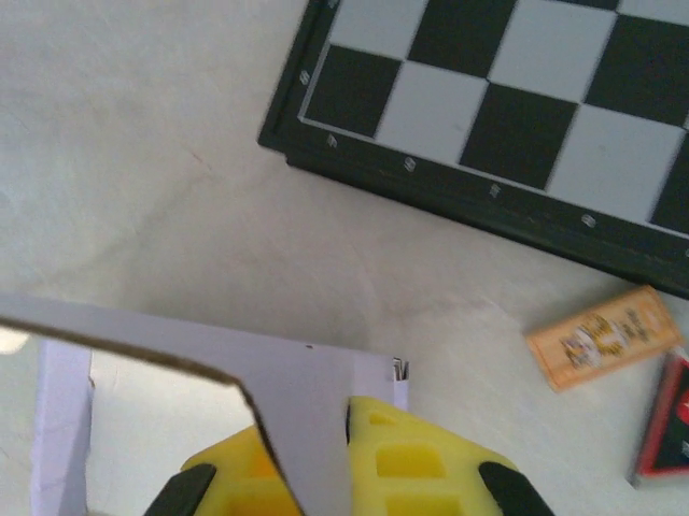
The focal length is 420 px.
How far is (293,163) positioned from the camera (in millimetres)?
251

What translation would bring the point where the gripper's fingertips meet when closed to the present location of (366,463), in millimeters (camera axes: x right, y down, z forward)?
(3, -4, -28)

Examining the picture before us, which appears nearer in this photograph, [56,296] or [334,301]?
[334,301]

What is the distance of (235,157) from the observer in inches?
10.43

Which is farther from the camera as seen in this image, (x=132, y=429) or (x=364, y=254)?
(x=132, y=429)

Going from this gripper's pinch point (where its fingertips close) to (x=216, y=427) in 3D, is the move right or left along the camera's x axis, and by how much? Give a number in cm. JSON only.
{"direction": "left", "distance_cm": 7.6}

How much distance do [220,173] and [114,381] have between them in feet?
0.51

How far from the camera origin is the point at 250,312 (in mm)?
258

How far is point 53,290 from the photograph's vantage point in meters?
0.30

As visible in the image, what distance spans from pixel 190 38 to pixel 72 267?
0.18m

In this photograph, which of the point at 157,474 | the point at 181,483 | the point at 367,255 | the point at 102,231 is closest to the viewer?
the point at 181,483

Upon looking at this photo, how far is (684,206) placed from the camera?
0.17m

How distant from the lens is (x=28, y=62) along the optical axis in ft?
1.03

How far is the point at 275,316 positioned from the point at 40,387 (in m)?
0.17

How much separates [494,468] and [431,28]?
193 millimetres

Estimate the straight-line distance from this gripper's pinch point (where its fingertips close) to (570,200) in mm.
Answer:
141

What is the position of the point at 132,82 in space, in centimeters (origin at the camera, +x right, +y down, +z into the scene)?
(-14.2, -12.2, 28.8)

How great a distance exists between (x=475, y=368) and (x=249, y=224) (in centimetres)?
15.5

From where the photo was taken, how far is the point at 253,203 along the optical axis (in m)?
0.26

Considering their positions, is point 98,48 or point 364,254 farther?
point 98,48

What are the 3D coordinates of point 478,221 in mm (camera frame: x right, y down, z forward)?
(72, -19, 219)

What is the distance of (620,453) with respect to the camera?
0.20 metres

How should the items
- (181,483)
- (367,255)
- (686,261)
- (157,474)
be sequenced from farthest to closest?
1. (157,474)
2. (367,255)
3. (686,261)
4. (181,483)

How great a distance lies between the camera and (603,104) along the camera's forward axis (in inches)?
6.88

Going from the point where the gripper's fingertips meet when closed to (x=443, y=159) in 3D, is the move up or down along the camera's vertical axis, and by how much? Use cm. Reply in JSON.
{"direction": "up", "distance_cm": 8.0}

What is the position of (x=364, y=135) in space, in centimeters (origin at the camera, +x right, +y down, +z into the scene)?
(1.2, -5.9, 20.1)

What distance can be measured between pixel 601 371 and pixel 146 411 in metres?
0.26
